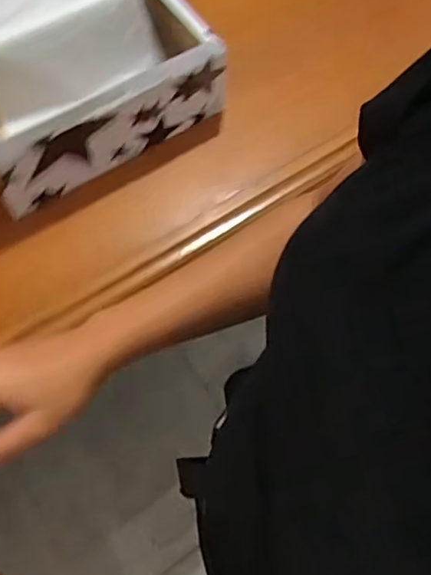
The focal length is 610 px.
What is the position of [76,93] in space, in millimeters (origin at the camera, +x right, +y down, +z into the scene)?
(-171, -237, 724)

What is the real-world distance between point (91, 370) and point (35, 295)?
23.7cm

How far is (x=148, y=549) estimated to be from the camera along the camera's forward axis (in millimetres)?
1341

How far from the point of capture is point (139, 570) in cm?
131.7

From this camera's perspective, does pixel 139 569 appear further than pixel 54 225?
Yes

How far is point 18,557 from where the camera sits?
1286mm

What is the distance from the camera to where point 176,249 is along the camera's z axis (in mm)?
667

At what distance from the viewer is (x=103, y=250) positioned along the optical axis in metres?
0.66

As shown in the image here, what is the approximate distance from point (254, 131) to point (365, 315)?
0.33 m

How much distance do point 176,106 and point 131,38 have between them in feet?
0.37

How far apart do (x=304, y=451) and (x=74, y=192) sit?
387 mm

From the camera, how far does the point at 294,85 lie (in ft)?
2.53

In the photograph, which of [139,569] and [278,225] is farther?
[139,569]

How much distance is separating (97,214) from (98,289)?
0.09 m

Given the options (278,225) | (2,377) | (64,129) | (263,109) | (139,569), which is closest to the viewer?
(2,377)

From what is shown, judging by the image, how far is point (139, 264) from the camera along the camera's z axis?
0.66 metres

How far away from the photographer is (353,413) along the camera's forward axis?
0.49m

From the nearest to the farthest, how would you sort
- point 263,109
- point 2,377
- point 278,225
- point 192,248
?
1. point 2,377
2. point 278,225
3. point 192,248
4. point 263,109

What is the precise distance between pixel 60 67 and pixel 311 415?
1.617ft

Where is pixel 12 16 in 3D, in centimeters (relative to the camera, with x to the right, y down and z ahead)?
(-23.5, -31.3, 67.3)

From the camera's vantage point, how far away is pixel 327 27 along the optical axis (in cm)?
80.6

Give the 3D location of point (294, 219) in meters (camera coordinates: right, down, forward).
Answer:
(0.061, -0.053, 0.464)
